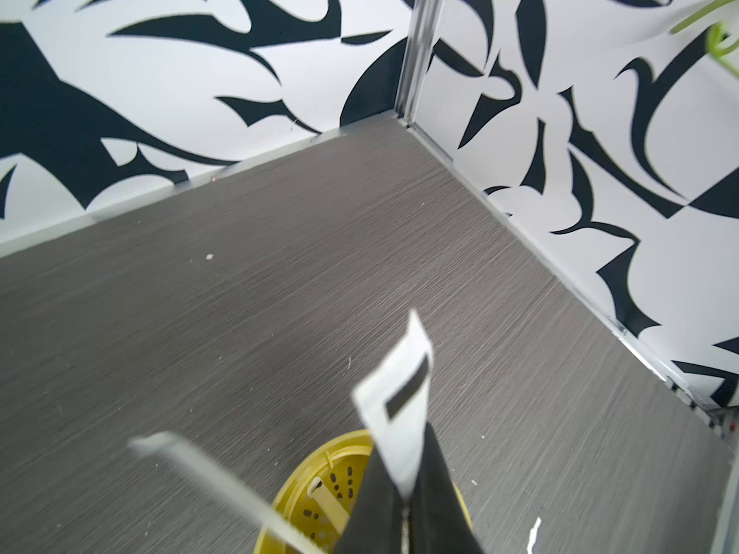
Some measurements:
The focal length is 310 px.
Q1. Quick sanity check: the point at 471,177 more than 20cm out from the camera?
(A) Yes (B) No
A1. A

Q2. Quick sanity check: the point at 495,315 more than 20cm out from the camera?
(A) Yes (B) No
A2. A

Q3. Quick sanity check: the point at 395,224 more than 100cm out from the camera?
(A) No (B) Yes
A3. A

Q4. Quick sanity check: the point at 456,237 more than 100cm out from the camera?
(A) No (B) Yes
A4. A

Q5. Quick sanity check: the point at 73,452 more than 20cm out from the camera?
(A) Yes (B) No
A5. A

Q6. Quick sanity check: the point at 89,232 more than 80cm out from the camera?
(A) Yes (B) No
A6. B

